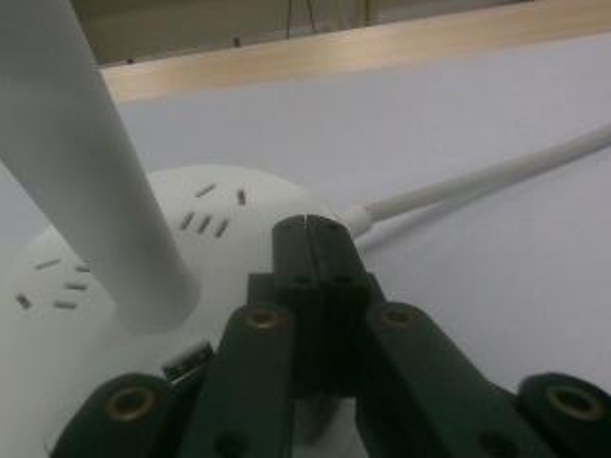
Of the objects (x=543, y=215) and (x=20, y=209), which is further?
(x=20, y=209)

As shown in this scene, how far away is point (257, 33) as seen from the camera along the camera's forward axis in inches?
49.10

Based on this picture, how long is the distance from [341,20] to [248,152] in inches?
47.21

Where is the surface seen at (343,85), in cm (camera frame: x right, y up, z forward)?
(2.0, 7.9, 23.0)

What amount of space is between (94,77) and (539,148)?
177 millimetres

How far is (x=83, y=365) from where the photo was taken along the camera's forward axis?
0.101m

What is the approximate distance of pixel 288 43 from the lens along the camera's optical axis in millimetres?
320

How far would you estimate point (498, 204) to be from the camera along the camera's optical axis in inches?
6.53

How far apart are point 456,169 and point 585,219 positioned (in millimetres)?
48

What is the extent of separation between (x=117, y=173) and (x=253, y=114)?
0.154 meters

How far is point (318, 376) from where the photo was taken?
79 millimetres

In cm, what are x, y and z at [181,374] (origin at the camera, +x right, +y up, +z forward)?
(-2.9, -3.4, 9.6)

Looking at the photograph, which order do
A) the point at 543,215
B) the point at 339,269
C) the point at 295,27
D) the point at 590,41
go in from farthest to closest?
the point at 295,27
the point at 590,41
the point at 543,215
the point at 339,269

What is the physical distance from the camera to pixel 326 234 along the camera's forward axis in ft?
0.327

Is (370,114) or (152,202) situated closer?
(152,202)

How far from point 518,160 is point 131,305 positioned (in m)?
0.154

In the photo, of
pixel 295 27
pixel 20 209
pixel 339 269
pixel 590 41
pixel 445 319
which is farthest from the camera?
pixel 295 27

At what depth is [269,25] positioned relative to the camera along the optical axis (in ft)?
4.052

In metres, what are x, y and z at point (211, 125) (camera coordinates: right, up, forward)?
(-0.050, 0.055, 0.217)

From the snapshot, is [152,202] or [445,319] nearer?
[152,202]

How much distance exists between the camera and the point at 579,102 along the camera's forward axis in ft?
0.659

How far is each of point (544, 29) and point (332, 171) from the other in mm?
202

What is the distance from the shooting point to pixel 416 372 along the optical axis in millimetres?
60
